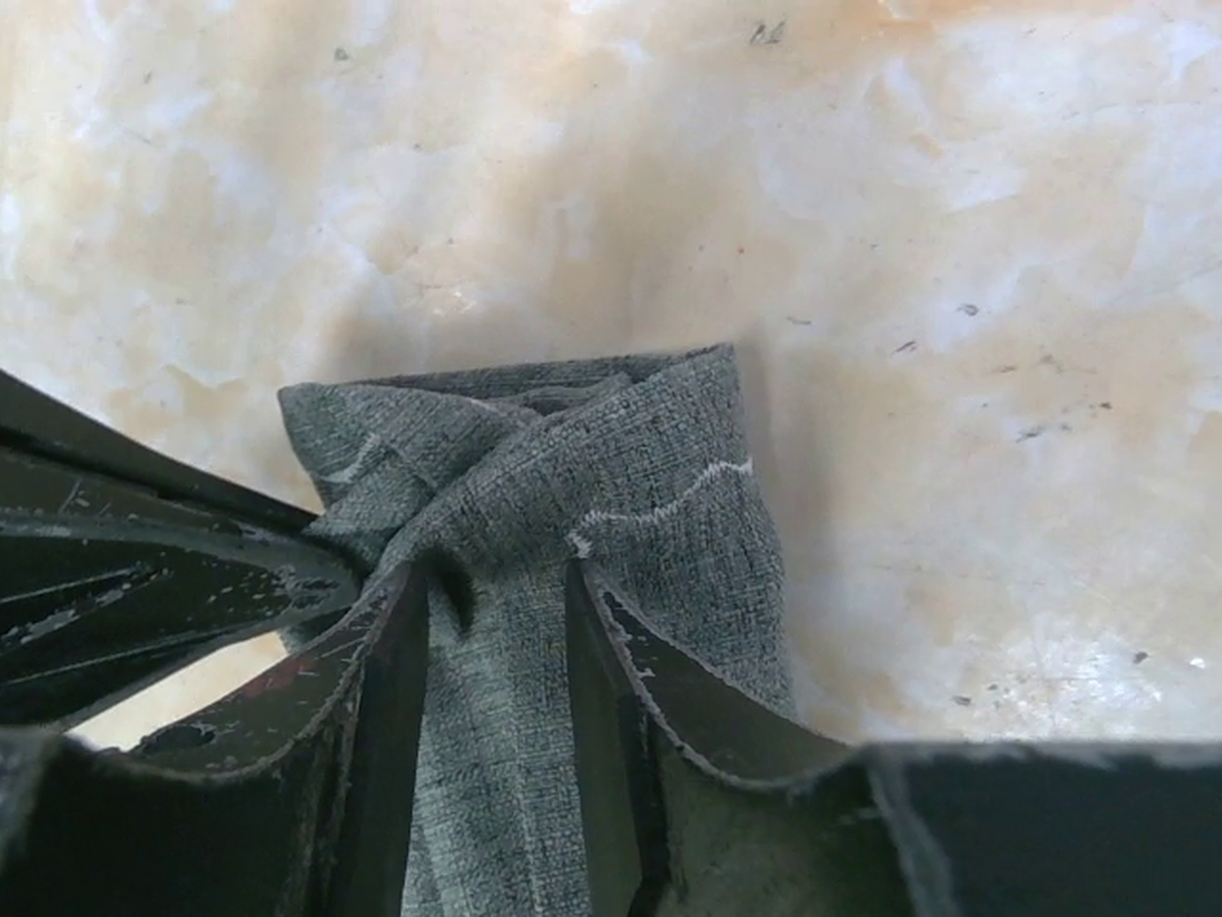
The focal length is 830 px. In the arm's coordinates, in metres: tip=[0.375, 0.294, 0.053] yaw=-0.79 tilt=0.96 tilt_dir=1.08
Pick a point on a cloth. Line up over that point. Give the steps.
Cloth: pixel (491, 472)
Spot straight below the gripper: (496, 577)
Offset right in the picture ≈ 0.001 m
Offset up in the picture ≈ 0.018 m
Picture right, in the arm's axes = (cos(yaw), sin(yaw)) = (cos(-0.79), sin(-0.79)) = (0.704, -0.710)
Picture up, in the arm's axes = (-sin(yaw), cos(yaw)) = (0.710, 0.704)
Move = offset right · picture right + offset up · picture up = 0.001 · (0.704, -0.710) + 0.018 · (0.710, 0.704) = (0.013, 0.012) m
Goal = tip + move = (0.375, 0.294) + (0.013, 0.012) = (0.388, 0.306) m
Length of the move = √(0.013² + 0.012²) = 0.018 m
Lined up before the move (within 0.02 m)? 0.018 < 0.02, so yes
